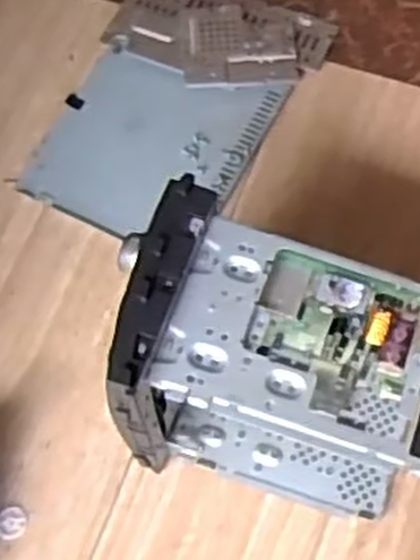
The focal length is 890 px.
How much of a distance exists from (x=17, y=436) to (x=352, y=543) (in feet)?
0.816

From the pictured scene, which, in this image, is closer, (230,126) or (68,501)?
(68,501)

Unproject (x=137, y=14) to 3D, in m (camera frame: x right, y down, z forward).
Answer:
(-0.059, -0.223, 0.759)

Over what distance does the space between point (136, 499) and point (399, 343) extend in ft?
0.773

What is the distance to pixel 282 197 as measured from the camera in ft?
2.260

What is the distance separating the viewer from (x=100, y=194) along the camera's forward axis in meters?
0.710

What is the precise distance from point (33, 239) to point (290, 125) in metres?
0.219

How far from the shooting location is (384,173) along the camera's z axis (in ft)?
2.263

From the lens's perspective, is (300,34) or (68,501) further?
(300,34)

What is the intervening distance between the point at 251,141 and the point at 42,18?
220 mm

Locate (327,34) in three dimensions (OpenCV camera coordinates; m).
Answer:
(0.098, -0.204, 0.735)

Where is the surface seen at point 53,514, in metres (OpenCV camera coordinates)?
(-0.106, 0.161, 0.625)

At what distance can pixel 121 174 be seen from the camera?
2.336 feet

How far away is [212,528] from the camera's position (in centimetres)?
61.0

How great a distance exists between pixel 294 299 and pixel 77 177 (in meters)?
0.298

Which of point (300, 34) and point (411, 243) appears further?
point (300, 34)

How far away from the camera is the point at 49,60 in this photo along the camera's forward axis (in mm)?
763

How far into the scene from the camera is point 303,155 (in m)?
0.698

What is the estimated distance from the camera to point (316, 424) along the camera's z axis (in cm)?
43.3

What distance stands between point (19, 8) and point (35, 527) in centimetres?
43.6

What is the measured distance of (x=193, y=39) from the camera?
73.1 centimetres
